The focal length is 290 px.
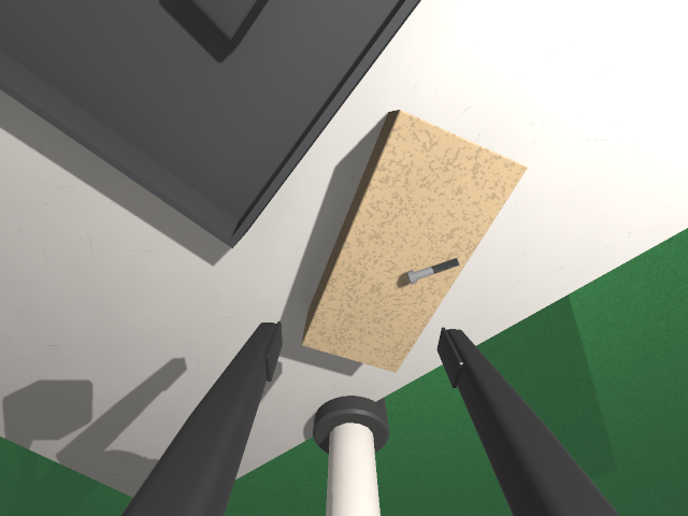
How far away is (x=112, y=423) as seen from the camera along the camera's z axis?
35.3 cm

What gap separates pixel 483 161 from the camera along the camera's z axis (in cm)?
17.1

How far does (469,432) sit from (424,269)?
202.8 centimetres

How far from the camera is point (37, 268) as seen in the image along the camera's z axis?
10.22 inches

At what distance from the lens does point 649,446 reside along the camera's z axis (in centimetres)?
181.7

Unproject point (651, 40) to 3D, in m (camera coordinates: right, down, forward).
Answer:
(0.200, -0.141, 0.185)

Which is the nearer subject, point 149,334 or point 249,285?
point 249,285

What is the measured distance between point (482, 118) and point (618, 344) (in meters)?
1.881

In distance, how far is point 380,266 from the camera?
0.663ft

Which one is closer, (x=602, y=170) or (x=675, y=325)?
(x=602, y=170)

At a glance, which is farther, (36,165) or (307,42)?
(36,165)

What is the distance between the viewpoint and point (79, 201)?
0.764 feet

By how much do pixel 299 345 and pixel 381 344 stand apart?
103 mm

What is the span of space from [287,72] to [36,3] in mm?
156

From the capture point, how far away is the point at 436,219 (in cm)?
18.7

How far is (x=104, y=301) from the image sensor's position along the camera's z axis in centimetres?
27.5

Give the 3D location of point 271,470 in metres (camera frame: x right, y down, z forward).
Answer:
(-0.494, 1.447, 1.946)
